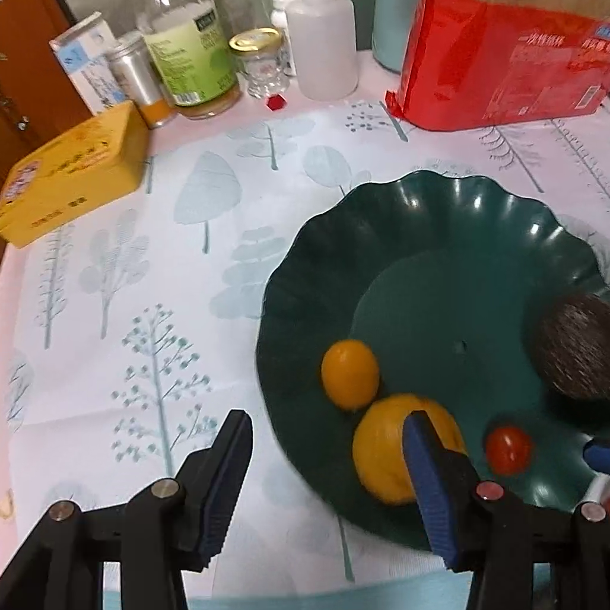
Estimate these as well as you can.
In the wrist camera's frame, what's the left/right, up/down and forward/back translation from the smaller tomato at (507, 444) to the orange at (349, 366)? (Unit: m)
0.084 m to the left, 0.041 m up and 0.018 m forward
Is the orange at (349, 366) narrow enough to fit in a gripper that opens to 0.06 m? Write 1 for yes and 0 for no.
1
How do I get the green plate at (428, 267) to the location of the orange at (349, 366)? Answer in camera directions: left/right, up/down, forward/back. (Unit: m)
0.055 m to the left, 0.059 m down and 0.043 m back
